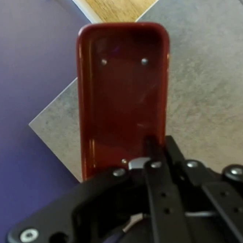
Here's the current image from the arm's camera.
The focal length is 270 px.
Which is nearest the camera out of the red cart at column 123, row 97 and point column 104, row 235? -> point column 104, row 235
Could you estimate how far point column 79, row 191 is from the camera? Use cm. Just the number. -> 10.6
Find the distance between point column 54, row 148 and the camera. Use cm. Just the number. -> 28.3
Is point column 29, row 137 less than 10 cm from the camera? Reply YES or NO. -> NO
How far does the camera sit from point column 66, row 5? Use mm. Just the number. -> 240
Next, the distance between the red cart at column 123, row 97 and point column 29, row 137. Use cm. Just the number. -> 17.1
